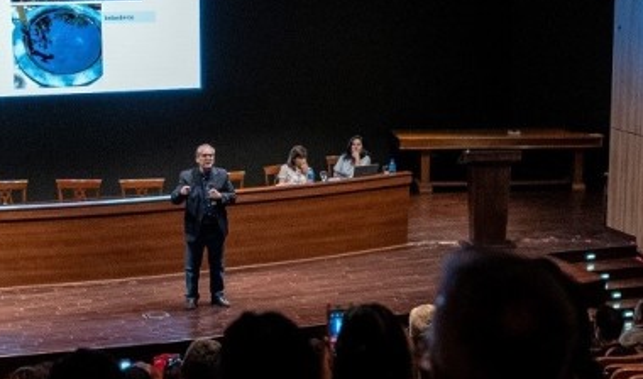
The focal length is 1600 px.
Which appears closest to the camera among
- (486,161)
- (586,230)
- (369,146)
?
(486,161)

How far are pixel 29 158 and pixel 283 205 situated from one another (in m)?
3.21

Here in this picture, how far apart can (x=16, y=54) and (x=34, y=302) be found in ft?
11.1

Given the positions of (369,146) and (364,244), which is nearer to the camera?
(364,244)

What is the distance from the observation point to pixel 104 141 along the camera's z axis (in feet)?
53.7

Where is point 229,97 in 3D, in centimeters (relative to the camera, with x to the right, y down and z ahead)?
(-96, -96, 1683)

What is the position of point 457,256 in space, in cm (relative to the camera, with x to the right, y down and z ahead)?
(19, 9, 217)

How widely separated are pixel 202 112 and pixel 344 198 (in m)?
2.84

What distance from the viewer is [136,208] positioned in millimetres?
13522

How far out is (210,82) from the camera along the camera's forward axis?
1671 centimetres

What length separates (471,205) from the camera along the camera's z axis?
1289cm

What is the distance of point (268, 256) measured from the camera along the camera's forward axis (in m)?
14.2

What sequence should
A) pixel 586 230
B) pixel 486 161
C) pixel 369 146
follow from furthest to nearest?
1. pixel 369 146
2. pixel 586 230
3. pixel 486 161

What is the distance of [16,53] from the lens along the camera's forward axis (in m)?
15.3

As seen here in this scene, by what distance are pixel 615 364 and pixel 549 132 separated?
34.1 feet

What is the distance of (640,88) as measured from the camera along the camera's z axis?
45.2ft

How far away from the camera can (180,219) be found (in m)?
13.7

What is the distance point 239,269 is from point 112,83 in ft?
9.20

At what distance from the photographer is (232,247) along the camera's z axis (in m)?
14.0

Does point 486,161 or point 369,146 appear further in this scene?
point 369,146

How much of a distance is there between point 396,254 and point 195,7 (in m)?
3.42

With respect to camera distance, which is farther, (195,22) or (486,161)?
(195,22)

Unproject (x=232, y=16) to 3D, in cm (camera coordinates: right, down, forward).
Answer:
(-92, -179, 1672)
